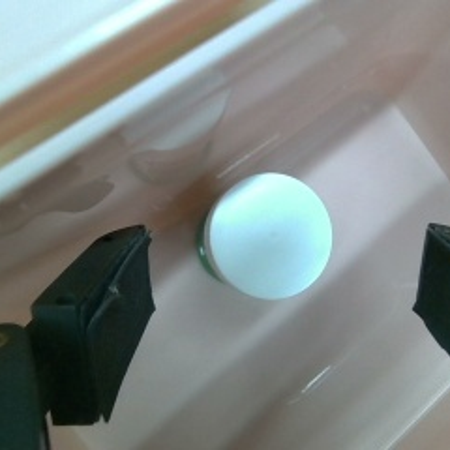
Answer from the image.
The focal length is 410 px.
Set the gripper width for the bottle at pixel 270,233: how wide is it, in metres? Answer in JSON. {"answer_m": 0.040}
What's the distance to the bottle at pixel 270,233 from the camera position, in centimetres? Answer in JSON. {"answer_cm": 12.6}
